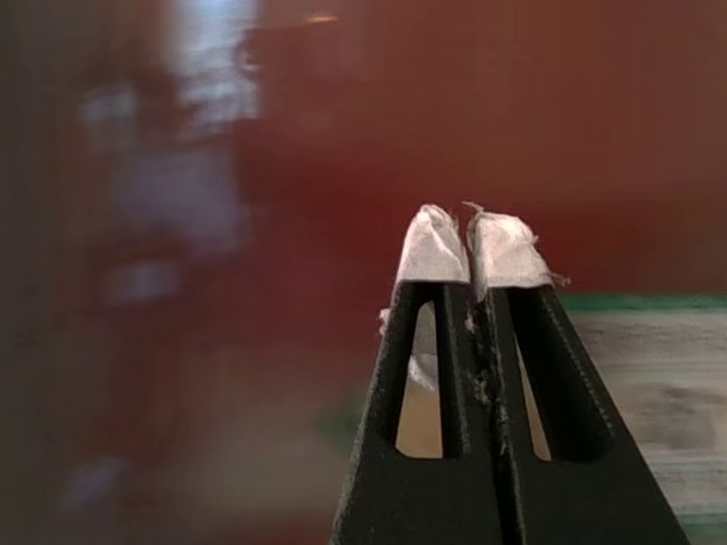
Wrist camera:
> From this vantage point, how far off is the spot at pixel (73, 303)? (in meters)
0.294 metres
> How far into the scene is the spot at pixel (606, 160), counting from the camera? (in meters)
0.273 metres
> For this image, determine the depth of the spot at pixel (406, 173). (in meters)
0.280 metres
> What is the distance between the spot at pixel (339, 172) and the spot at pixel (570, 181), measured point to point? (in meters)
0.089 metres
